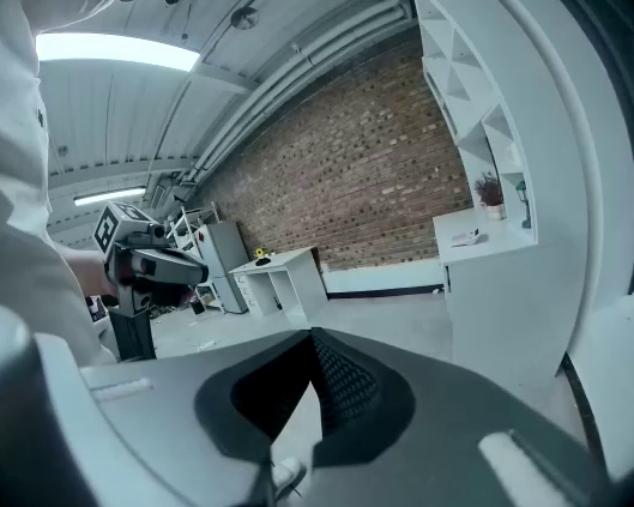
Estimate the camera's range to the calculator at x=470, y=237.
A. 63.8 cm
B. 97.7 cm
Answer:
A. 63.8 cm
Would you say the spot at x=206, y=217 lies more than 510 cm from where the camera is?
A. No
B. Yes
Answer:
A. No
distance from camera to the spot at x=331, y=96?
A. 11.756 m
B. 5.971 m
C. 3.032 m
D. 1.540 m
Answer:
D. 1.540 m
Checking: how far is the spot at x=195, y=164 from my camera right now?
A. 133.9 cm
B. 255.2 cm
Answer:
B. 255.2 cm
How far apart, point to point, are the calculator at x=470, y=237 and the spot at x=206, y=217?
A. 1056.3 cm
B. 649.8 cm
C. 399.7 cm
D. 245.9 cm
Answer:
C. 399.7 cm
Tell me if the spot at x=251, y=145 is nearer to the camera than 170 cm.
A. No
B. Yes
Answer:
A. No
